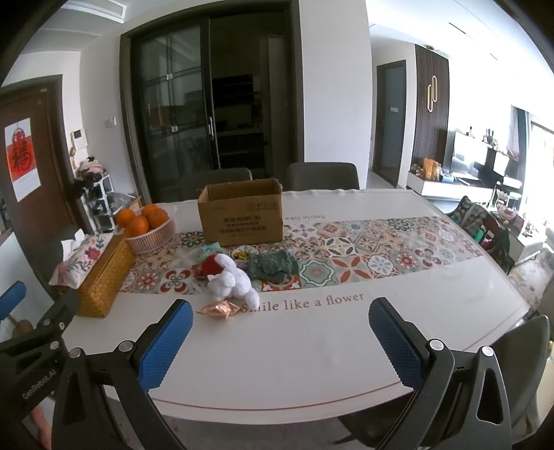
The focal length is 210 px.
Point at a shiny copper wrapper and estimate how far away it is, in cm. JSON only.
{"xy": [218, 308], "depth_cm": 38.7}
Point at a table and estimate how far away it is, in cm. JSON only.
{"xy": [312, 346], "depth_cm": 36.0}
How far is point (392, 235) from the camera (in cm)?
64.9
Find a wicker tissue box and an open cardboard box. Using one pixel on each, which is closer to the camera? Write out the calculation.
Wicker tissue box: pixel (104, 277), depth ≈ 41.1 cm
Open cardboard box: pixel (242, 215), depth ≈ 57.3 cm
Compare the depths: 41.1 < 57.3
Closer to the camera: wicker tissue box
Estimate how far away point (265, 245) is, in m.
0.631
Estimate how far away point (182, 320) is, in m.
0.096
